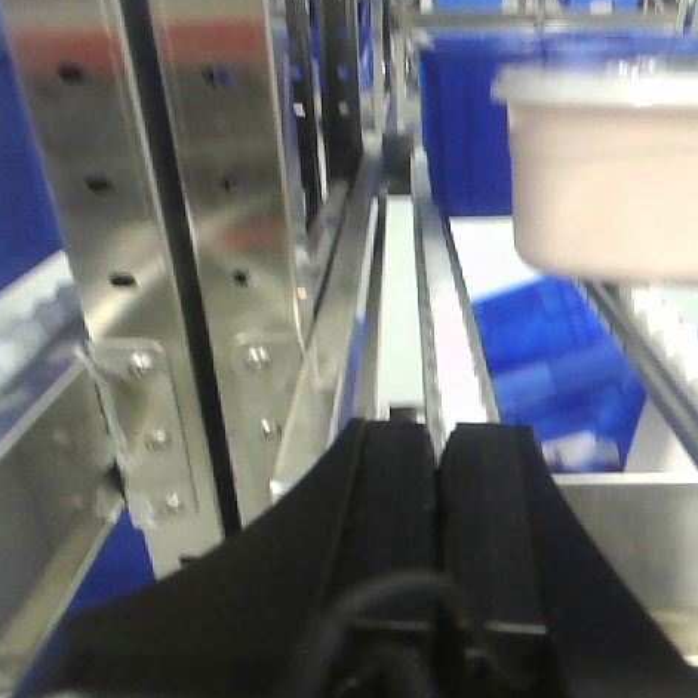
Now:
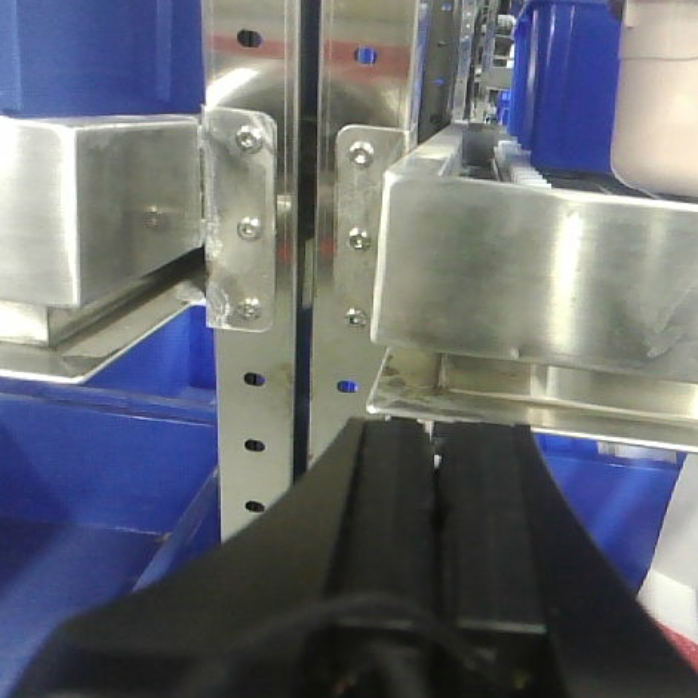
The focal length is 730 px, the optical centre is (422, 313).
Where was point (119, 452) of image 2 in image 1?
hidden
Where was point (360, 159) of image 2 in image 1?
[258, 368]
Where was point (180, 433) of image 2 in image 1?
hidden
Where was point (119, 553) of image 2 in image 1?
hidden
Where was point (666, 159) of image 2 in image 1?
[565, 251]
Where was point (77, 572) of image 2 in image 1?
hidden
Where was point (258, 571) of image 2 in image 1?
on the gripper
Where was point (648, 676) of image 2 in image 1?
on the gripper
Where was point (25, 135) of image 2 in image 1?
out of view
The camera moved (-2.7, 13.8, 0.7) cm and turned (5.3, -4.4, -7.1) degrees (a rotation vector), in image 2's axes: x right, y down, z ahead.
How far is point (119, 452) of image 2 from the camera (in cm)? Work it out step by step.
Match in image 1: hidden, so can't triangulate
Estimated depth: about 97.2 cm
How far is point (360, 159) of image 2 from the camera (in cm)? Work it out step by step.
Match in image 1: (258, 368)
Lens distortion: small
Without the rotation = (258, 368) rotated by (-5.3, 4.4, 7.1) degrees = (305, 418)
Shift in y = 418 - 159 = 259 px
Pixels from centre = 418 - 313 = 105 px
Depth = (focal length * move down - pixels from centre * move ahead) / shift = (730 * 13.8 - 105 * 0.7) / 259 = (10074 - 73.5) / 259 = 10000.5 / 259 = 38.6 cm
